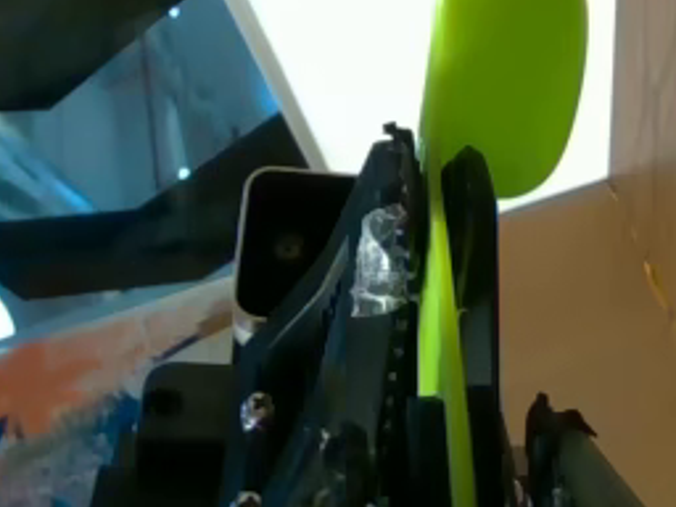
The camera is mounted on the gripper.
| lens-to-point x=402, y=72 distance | 889 mm. |
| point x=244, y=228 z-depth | 214 mm. |
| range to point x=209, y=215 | 1196 mm. |
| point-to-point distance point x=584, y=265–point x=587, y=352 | 122 mm. |
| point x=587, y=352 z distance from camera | 1087 mm. |
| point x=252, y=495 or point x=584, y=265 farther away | Point x=584, y=265. |
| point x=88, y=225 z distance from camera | 1241 mm. |
